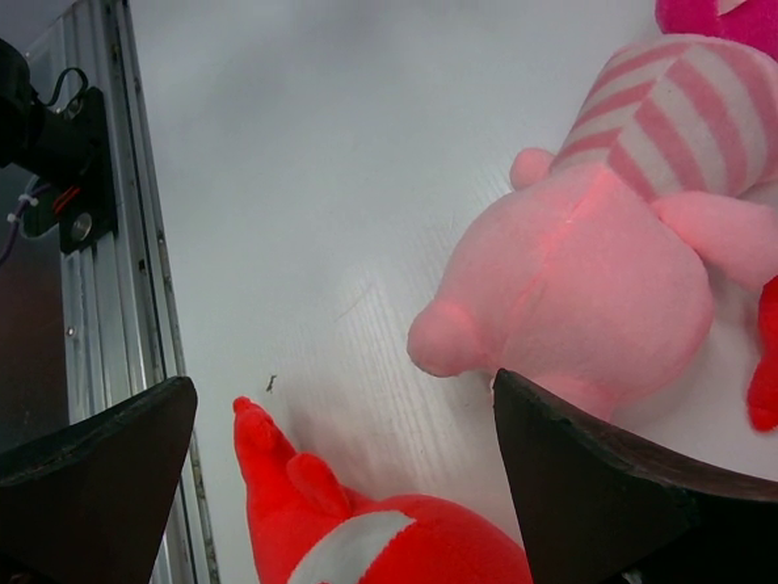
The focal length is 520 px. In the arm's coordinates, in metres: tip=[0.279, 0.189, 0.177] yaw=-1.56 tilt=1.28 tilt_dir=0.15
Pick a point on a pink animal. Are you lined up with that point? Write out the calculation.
Pink animal: pixel (575, 288)
Where the gripper would land if lowered straight down: (475, 448)
Error right in the image ~ 0.065 m
Error up in the image ~ 0.050 m
Image right, in the arm's axes = (cos(yaw), sin(yaw)) = (cos(-1.56), sin(-1.56)) = (0.011, -1.000)
Image up, in the arm's axes = (-sin(yaw), cos(yaw)) = (1.000, 0.011)
Move = error right * image right + error up * image up = 0.065 * (0.011, -1.000) + 0.050 * (1.000, 0.011) = (0.051, -0.064) m
Goal = tip + move = (0.279, 0.189) + (0.051, -0.064) = (0.330, 0.125) m
Length of the move = sqrt(0.051**2 + (-0.064)**2) = 0.082 m
Lined up (within 0.02 m)? 0.082 >= 0.02, so no
